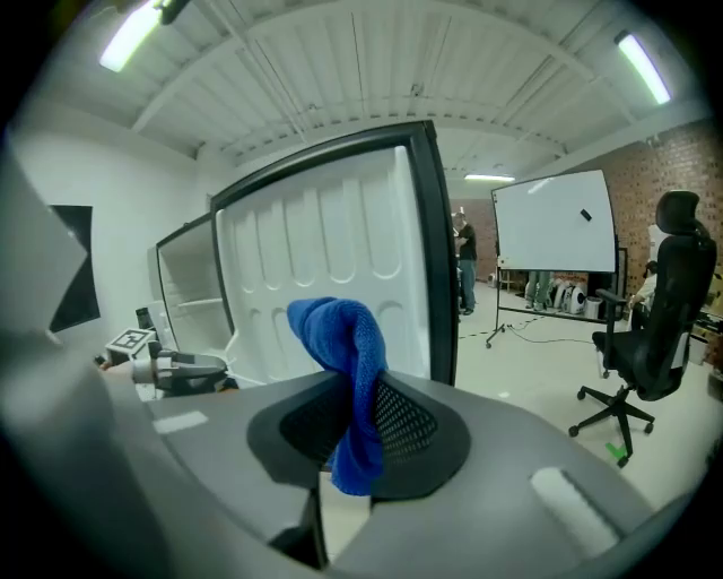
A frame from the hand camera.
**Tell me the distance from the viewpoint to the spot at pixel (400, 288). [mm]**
218 millimeters

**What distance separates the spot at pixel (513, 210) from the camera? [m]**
1.326 meters

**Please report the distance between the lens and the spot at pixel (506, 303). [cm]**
263.8 centimeters

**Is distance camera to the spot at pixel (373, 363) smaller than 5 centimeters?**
No

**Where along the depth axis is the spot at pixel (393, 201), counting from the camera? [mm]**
200 millimeters

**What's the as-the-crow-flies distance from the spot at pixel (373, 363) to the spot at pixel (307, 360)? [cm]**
21.9 centimeters

